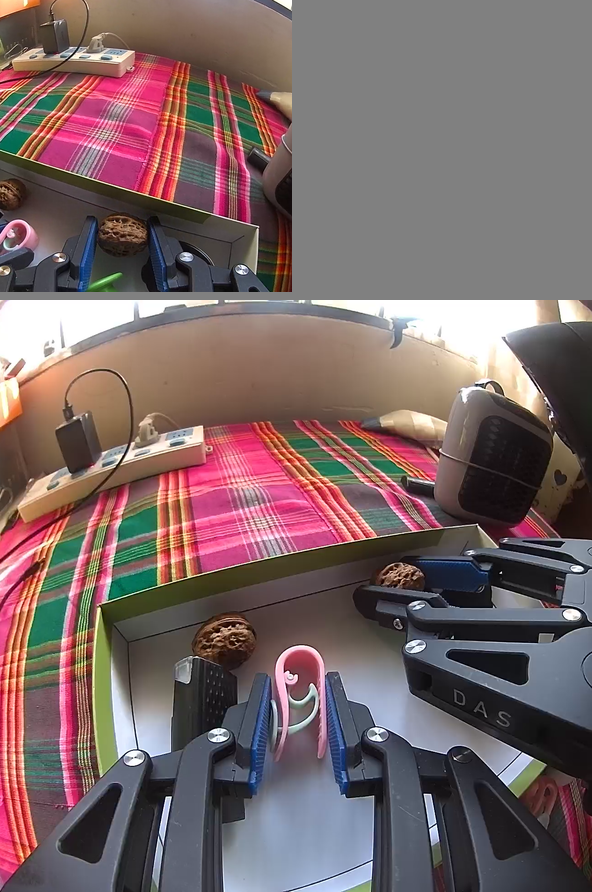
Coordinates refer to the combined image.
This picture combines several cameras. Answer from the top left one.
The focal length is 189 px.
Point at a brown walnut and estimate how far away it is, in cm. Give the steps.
Position in the image: (123, 234)
Edge pixels: (98, 233), (147, 236)
Span in the image = √((147 - 98)² + (236 - 233)²) = 49 px
Actual span ≈ 2.9 cm
Depth = focal length × actual span / span in the image = 189 × 2.9 / 49 = 11.2 cm
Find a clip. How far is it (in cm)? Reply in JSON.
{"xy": [21, 235], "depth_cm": 11.4}
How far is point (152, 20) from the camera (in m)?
0.318
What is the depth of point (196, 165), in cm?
16.7
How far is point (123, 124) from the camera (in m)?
0.195
